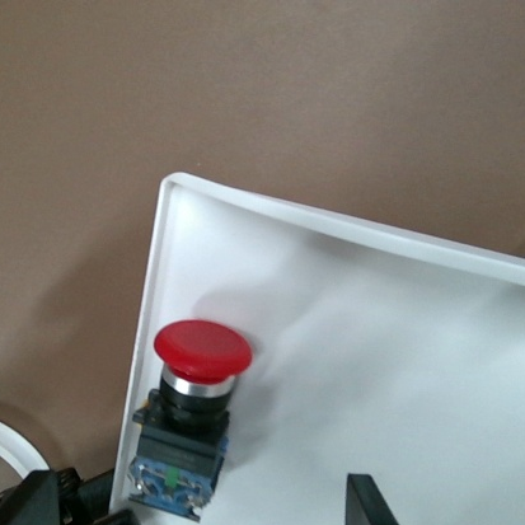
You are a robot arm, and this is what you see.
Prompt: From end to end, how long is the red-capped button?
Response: about 4.0 centimeters

